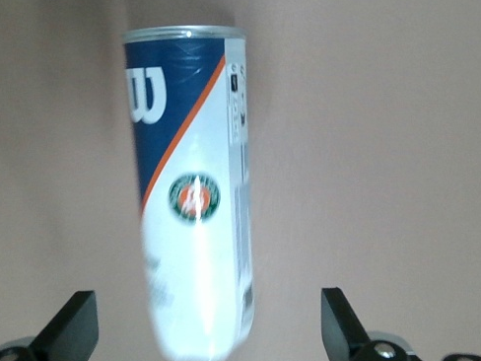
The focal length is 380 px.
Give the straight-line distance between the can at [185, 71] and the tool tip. Roughly 104 mm
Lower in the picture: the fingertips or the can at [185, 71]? The fingertips
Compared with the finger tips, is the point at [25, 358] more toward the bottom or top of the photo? Bottom
